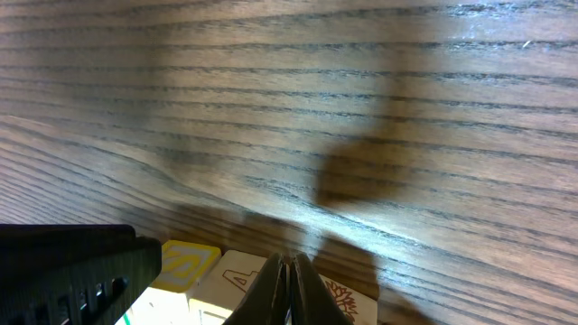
How much more must the gripper move forward for its fingers to be level with the yellow block near (x=188, y=262)? A rough figure will do. About 0.02 m.
what sideways move puts the gripper in line with the yellow block near (x=188, y=262)? A rough figure will do. Left: 0.04 m.
gap between jaw tips and the tree-print block near (x=350, y=299)? A rough figure will do. About 0.04 m.
